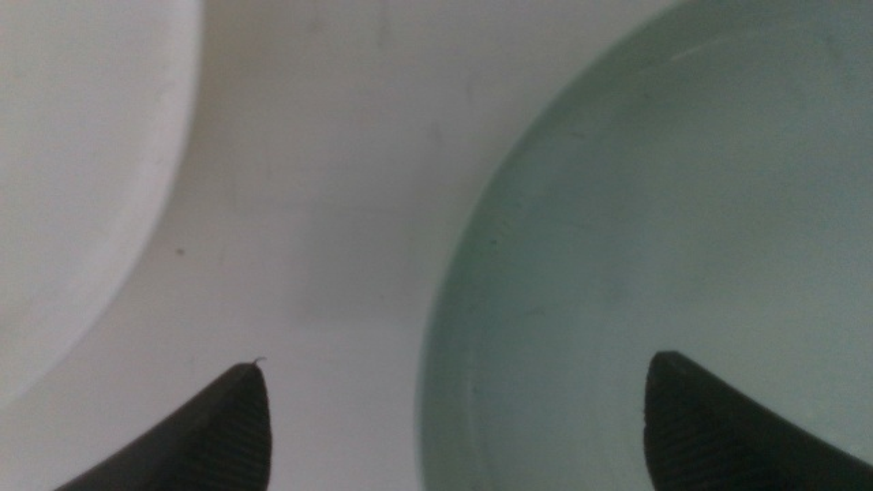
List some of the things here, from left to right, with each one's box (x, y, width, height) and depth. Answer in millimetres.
white plate: [0, 0, 201, 406]; 132 mm
white plate: [421, 0, 452, 491]; 145 mm

